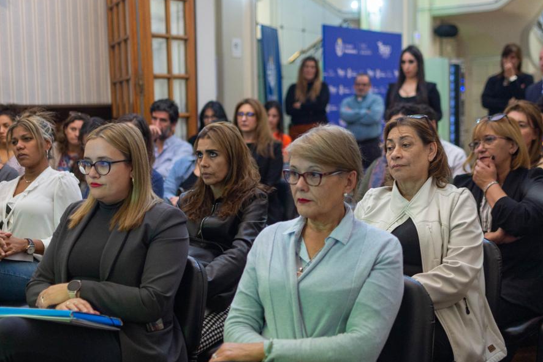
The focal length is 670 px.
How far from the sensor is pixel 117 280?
6.55 feet

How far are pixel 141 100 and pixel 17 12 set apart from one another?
121cm

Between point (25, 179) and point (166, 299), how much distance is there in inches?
55.3

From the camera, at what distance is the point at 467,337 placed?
2.06m

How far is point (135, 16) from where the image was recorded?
5.46 m

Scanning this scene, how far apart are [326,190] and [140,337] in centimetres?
71

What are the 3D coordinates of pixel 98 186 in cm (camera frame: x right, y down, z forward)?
(-54, 2, 209)

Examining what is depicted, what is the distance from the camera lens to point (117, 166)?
6.90 feet

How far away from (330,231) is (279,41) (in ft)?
22.9

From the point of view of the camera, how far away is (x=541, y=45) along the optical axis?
10587mm

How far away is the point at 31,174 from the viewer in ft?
9.87

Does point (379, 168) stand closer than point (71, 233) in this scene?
No

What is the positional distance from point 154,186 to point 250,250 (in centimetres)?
178

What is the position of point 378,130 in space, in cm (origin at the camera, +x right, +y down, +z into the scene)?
(95, -45, 595)

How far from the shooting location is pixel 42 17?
220 inches

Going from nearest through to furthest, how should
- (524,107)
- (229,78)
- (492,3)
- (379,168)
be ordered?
(524,107) < (379,168) < (229,78) < (492,3)

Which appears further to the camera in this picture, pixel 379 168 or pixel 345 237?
pixel 379 168

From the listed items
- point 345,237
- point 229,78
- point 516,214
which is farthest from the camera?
point 229,78

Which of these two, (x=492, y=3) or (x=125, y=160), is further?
(x=492, y=3)

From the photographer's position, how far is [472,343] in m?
2.05

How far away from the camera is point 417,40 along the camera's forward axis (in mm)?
10580

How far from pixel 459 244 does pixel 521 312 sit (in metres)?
0.62

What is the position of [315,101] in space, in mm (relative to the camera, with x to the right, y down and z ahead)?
(422, -751, 6374)
